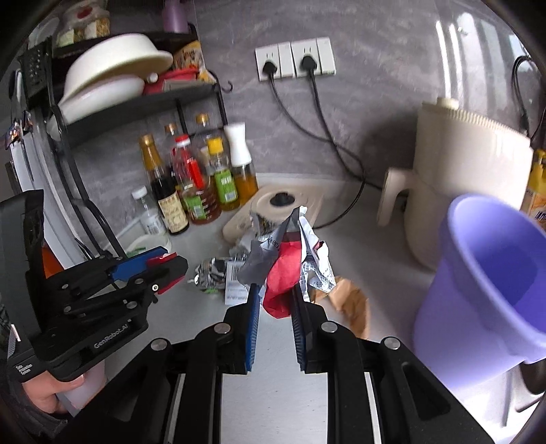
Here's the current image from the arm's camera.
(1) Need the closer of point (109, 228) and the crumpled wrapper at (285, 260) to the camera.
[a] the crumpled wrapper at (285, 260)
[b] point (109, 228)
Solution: [a] the crumpled wrapper at (285, 260)
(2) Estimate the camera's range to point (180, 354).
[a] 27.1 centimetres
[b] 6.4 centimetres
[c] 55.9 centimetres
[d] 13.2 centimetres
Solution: [b] 6.4 centimetres
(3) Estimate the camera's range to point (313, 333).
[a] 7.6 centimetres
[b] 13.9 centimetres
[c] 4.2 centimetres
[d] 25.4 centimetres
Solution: [a] 7.6 centimetres
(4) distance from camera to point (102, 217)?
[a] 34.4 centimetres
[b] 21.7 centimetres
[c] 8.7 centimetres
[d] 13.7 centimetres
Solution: [b] 21.7 centimetres
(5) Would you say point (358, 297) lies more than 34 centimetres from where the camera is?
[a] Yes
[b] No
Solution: [b] No
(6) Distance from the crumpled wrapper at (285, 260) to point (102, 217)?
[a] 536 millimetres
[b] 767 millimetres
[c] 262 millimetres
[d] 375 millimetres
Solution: [c] 262 millimetres
